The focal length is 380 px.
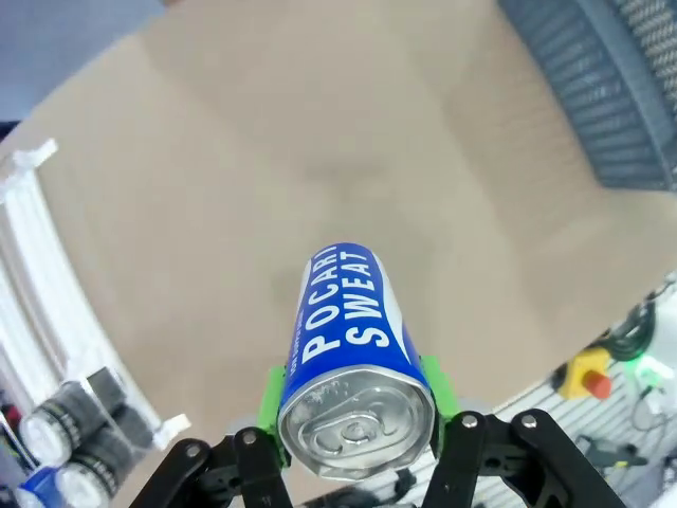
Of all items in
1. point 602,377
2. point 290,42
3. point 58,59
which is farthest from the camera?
point 58,59

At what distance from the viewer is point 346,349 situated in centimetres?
11.7

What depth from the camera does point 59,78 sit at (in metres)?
1.086

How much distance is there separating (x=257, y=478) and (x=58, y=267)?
0.414 meters

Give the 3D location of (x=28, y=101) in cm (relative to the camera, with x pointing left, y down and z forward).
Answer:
(125.1, -63.9, 108.0)

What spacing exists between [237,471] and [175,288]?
31.7 centimetres

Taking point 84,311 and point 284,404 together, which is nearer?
point 284,404

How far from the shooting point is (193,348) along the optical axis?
0.383m

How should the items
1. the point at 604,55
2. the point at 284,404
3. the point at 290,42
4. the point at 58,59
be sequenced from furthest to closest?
the point at 58,59 → the point at 290,42 → the point at 604,55 → the point at 284,404

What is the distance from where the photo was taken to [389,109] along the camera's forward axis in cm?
36.4

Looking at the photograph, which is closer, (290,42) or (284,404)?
(284,404)

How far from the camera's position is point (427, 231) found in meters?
0.377

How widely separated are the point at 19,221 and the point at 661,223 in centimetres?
82.4

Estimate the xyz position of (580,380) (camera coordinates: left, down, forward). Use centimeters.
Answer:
(-36.5, 18.2, 48.3)

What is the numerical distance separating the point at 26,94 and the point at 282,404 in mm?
1731

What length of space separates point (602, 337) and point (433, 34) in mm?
509

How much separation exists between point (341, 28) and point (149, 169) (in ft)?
0.820

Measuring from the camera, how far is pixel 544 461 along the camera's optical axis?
0.264 ft

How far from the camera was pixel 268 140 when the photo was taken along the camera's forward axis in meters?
0.363

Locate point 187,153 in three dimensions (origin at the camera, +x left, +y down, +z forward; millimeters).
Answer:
(154, -108, 362)

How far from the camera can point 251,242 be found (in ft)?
1.224

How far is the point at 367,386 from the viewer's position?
0.357 feet
